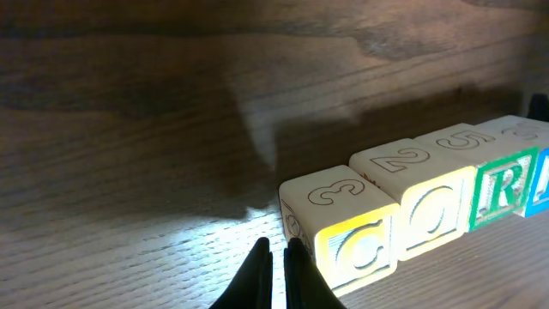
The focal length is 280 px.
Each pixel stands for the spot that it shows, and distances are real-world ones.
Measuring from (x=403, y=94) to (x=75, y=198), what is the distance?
0.393ft

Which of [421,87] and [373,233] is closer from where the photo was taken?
[373,233]

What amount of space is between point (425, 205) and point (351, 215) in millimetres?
28

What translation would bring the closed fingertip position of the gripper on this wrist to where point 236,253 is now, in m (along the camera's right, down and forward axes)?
(-0.015, 0.005, 0.014)

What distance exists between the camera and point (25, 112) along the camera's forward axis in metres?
0.073

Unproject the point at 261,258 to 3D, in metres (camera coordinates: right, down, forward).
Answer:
(-0.004, 0.030, 0.081)

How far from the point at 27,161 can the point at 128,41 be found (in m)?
0.044

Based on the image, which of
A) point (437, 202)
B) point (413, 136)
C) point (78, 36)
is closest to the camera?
point (78, 36)

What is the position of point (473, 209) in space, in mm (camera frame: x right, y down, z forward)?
(70, 19, 99)

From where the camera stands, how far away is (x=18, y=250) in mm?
83

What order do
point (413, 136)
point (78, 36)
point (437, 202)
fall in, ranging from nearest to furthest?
1. point (78, 36)
2. point (437, 202)
3. point (413, 136)

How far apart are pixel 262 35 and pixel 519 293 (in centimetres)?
25.5

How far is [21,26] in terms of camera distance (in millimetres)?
67

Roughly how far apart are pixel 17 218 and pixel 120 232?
0.027 metres

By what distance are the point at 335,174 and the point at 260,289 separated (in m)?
0.049

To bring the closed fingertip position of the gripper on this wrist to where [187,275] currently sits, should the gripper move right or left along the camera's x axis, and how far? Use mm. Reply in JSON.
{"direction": "left", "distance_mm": 33}

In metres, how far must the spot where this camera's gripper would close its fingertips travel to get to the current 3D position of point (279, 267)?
0.028

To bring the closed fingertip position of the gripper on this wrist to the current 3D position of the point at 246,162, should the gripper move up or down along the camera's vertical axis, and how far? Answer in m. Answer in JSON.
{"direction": "up", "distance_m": 0.031}

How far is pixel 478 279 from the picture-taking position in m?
0.176

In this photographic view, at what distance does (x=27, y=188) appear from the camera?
7.9cm

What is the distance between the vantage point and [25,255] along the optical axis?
84mm

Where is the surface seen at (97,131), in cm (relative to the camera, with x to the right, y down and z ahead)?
(-5.2, -0.7, 7.9)

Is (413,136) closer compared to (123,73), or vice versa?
(123,73)

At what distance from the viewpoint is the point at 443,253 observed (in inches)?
6.09

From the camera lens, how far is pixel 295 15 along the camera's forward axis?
0.282ft

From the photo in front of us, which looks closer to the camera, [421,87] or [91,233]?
[91,233]

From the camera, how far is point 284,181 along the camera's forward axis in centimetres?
10.5
